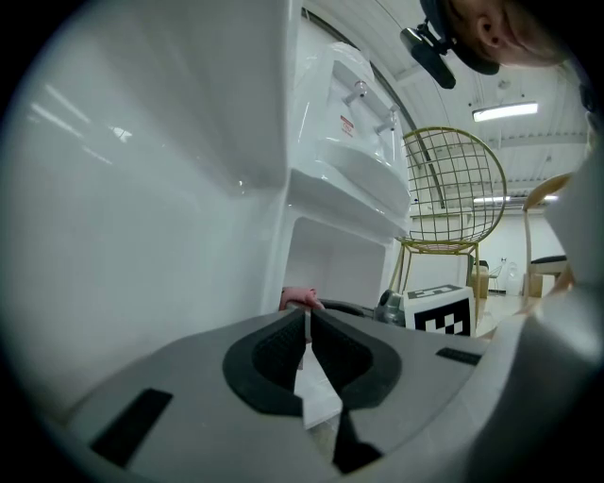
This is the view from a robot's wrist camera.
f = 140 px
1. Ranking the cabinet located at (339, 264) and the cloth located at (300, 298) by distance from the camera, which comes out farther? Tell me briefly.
The cabinet.
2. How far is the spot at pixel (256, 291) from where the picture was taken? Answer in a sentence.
The spot at pixel (256, 291) sits about 11.0cm away.
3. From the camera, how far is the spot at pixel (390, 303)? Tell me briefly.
About 13.4cm.
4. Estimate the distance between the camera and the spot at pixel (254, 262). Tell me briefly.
Somewhere near 11.0cm.
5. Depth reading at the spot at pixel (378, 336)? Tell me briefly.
6.0cm.
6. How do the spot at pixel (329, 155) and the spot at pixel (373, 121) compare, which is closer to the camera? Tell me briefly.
Closer: the spot at pixel (329, 155)
